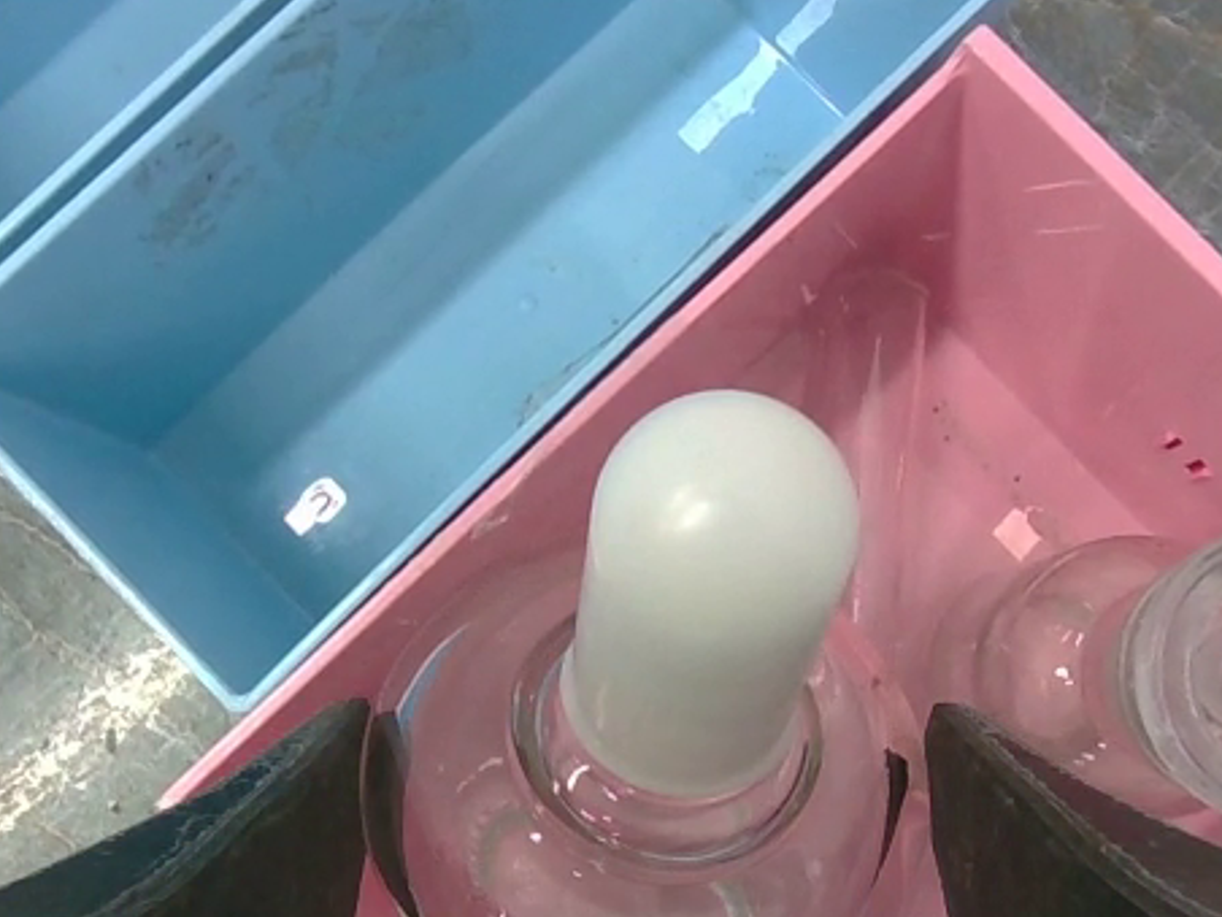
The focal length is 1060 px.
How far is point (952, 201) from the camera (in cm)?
18.8
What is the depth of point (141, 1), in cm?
22.7
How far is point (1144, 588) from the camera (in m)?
0.147
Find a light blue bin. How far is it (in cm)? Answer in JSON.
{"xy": [279, 342], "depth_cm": 22.3}
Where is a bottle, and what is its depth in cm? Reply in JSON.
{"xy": [652, 777], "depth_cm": 11.2}
